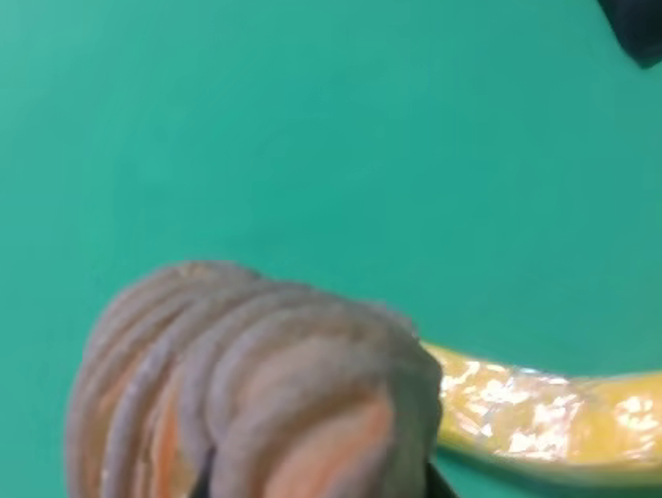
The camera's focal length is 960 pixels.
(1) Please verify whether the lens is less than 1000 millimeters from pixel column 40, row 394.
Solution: yes
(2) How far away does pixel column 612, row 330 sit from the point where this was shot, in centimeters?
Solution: 36.1 centimeters
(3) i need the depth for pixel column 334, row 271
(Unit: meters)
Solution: 0.435 meters
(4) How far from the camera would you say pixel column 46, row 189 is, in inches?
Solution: 22.4 inches
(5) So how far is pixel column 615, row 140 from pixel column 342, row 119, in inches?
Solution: 5.3 inches
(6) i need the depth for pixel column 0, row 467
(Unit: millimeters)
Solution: 499 millimeters
